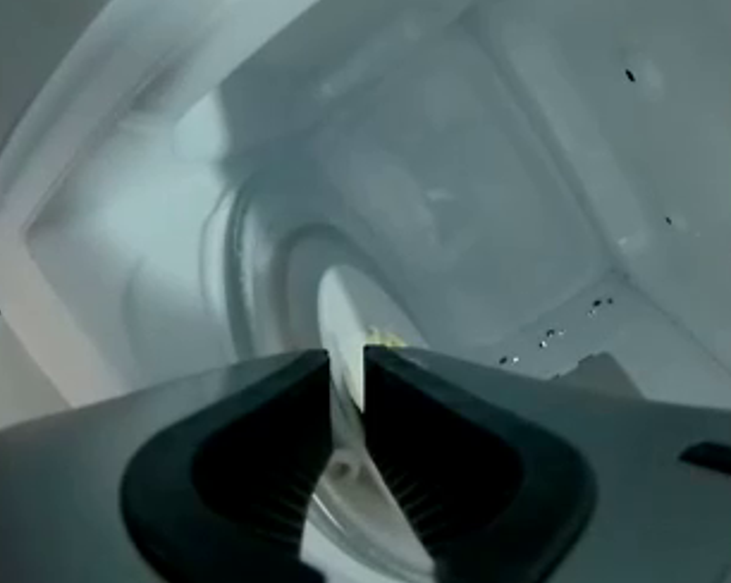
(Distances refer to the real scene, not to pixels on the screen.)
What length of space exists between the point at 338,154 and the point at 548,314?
0.25 meters

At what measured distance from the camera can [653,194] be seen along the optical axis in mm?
195

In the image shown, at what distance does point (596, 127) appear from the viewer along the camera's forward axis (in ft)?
0.65

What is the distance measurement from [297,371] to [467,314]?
11.00 inches

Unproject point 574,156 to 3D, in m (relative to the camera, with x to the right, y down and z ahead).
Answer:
(0.164, -0.095, 0.246)

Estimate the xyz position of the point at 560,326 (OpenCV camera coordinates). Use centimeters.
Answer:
(18.0, 3.9, 32.9)

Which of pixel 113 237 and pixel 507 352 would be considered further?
pixel 507 352

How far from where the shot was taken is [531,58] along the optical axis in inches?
7.59

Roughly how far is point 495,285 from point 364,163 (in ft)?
0.54

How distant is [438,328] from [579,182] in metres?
0.18

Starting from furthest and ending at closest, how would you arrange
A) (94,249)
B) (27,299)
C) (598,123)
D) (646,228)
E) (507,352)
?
(507,352), (646,228), (598,123), (94,249), (27,299)

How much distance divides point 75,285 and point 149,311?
0.120ft

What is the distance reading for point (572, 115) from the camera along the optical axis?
0.688 ft

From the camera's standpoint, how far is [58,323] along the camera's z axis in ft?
0.26

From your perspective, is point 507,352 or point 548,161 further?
point 507,352

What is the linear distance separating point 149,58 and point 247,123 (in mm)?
127

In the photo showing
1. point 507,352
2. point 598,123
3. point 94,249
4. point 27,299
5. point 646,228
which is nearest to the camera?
point 27,299

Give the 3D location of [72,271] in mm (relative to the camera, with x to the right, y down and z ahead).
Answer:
(-76, -1, 81)

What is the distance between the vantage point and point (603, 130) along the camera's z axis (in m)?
0.19

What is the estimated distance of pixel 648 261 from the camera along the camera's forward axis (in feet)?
0.81

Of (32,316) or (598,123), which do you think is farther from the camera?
(598,123)

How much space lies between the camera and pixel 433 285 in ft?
1.12

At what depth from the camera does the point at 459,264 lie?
0.33 metres
